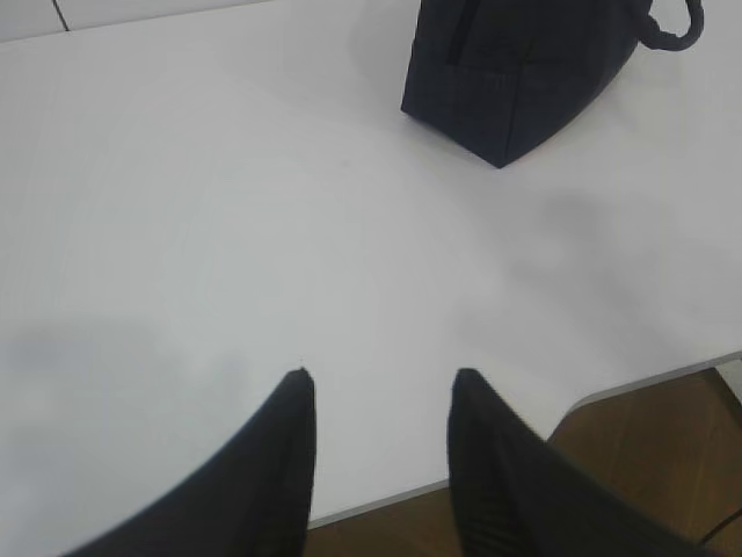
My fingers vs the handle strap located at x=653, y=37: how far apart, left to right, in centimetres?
19.5 centimetres right
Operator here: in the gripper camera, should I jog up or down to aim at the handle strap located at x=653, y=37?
up
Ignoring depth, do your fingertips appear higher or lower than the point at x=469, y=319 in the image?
lower
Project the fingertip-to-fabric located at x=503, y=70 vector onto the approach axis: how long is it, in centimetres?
37.6 centimetres
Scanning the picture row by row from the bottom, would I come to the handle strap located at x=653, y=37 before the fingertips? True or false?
false
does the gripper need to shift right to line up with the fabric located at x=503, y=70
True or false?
true
